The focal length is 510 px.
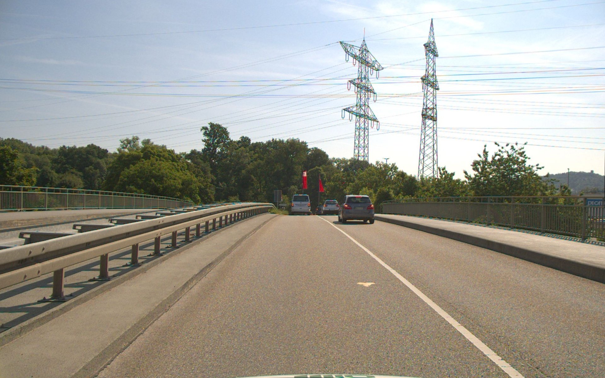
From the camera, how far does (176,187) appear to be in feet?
191

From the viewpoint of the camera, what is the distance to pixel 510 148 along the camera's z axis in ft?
137

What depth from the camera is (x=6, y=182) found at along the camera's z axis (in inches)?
1252

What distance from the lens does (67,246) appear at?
4869 millimetres

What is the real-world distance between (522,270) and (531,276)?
0.77 meters

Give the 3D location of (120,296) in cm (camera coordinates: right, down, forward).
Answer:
(-231, 131, 629)

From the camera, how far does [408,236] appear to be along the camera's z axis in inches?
718

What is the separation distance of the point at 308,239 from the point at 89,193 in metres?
22.3

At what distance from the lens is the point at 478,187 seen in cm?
3965

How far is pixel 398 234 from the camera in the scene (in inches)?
753

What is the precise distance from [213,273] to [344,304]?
3287mm

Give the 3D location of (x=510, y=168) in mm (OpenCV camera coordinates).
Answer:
(16635, -1397, 41687)

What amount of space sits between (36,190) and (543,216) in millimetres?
28875

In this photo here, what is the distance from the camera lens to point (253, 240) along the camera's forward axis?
1552 cm

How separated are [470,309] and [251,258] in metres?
5.68

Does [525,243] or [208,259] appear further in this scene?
[525,243]

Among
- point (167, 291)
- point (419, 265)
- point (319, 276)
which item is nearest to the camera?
point (167, 291)

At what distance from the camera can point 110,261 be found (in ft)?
28.0

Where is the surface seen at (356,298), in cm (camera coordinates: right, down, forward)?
(69, 150, 714)

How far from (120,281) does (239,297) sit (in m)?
1.64

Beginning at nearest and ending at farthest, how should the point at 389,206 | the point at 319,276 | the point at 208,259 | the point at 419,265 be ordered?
the point at 319,276 → the point at 208,259 → the point at 419,265 → the point at 389,206

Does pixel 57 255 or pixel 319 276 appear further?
pixel 319 276

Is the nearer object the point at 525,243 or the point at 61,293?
the point at 61,293
